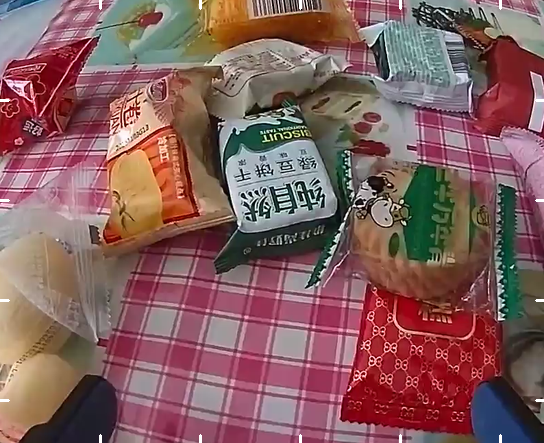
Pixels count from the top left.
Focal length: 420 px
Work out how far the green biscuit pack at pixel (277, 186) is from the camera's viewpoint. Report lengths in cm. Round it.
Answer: 17 cm, roughly.
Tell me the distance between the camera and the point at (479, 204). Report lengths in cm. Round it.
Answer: It's roughly 14 cm from the lens.
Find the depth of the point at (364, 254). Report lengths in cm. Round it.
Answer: Around 14 cm.
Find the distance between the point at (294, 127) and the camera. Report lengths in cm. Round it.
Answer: It's roughly 18 cm from the lens.
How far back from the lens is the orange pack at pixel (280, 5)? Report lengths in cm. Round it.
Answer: That's 24 cm.
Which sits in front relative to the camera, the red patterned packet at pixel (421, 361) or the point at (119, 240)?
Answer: The red patterned packet at pixel (421, 361), I think.
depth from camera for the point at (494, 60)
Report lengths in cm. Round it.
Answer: The point at (494, 60) sits about 22 cm away.
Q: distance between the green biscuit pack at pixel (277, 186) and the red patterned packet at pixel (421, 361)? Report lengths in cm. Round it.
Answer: The distance is about 9 cm.
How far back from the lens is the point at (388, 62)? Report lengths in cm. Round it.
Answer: 21 cm, roughly.
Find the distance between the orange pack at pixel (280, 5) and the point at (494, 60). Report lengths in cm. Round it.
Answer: Just about 14 cm.
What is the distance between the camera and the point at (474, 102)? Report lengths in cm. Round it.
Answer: Somewhere near 22 cm.
